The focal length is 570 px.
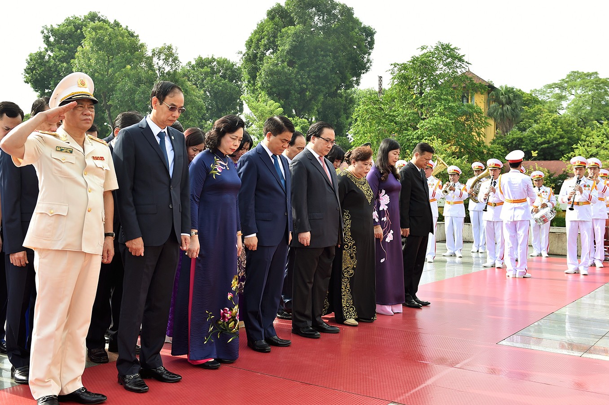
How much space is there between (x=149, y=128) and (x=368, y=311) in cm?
334

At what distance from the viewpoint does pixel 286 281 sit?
6918 millimetres

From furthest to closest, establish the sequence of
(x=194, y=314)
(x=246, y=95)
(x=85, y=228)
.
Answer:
(x=246, y=95), (x=194, y=314), (x=85, y=228)

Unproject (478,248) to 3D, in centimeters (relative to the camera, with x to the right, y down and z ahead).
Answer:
(454, 121, 1487)

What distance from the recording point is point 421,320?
20.9 ft

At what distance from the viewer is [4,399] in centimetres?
350

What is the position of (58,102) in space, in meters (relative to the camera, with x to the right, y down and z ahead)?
(-1.50, -0.61, 3.47)

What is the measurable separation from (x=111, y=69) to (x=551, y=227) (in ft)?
95.7

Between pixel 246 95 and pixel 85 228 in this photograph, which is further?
pixel 246 95

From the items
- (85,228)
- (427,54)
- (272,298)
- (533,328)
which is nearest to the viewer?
(85,228)

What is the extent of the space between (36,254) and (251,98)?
1357 inches

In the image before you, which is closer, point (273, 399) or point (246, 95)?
point (273, 399)

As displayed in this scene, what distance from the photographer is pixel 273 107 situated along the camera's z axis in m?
36.5

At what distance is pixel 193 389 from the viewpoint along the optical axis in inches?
150

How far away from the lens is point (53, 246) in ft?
10.8

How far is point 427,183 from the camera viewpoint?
23.2ft

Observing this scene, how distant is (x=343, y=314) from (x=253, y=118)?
103 ft

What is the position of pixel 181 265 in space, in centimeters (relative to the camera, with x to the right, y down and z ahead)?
(-100, 51, 462)

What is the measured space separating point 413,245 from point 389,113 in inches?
1028

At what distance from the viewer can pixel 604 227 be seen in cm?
1164

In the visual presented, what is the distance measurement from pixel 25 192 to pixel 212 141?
1404 millimetres

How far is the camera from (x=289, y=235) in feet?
16.8

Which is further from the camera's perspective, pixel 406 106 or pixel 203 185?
pixel 406 106
